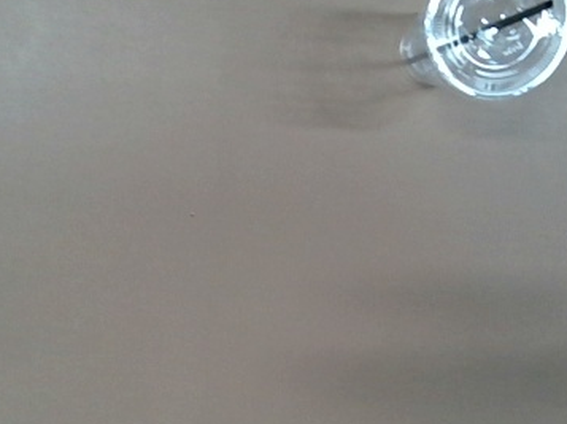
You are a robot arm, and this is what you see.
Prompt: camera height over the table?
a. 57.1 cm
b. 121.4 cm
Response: a

